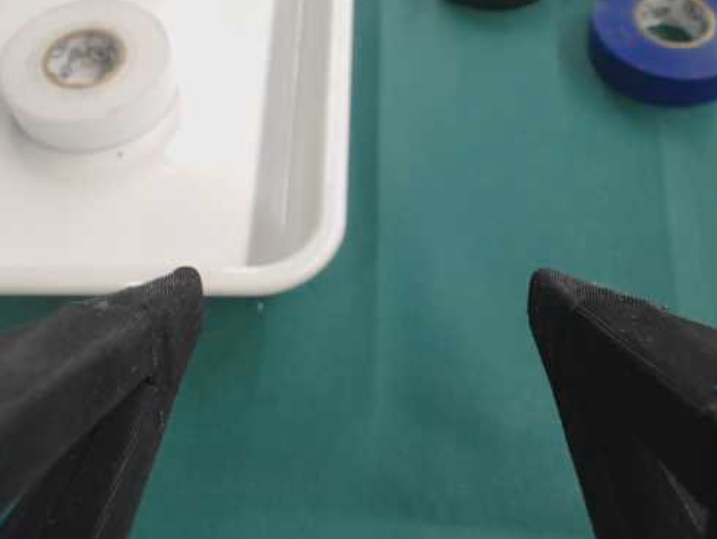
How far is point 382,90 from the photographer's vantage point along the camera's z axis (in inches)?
16.92

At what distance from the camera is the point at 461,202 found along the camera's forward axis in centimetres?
39.6

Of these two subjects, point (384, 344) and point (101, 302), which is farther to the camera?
point (384, 344)

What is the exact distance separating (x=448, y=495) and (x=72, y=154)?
22.0cm

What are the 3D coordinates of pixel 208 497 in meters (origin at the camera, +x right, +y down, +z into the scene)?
(-0.053, 0.081, 0.331)

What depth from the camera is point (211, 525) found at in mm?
326

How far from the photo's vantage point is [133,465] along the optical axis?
0.443 ft

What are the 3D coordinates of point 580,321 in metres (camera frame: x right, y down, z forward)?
(0.033, 0.008, 0.138)

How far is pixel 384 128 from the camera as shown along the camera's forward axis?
0.418 m

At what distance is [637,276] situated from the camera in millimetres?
376

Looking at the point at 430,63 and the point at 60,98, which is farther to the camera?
the point at 430,63

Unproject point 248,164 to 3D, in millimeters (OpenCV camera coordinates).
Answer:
(-48, -46, 407)

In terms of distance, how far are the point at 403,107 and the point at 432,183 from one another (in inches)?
1.77

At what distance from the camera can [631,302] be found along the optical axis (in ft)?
0.455

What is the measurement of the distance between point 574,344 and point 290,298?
9.40 inches

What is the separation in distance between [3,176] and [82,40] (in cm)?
7.3

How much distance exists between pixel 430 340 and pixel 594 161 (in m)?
0.115

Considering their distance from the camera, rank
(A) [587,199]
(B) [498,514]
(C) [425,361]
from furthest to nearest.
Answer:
(A) [587,199]
(C) [425,361]
(B) [498,514]

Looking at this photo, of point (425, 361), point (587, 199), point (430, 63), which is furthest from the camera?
point (430, 63)

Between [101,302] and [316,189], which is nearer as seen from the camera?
[101,302]

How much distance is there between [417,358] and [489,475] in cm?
5.2

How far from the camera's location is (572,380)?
0.145 metres

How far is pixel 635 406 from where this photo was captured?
0.388ft
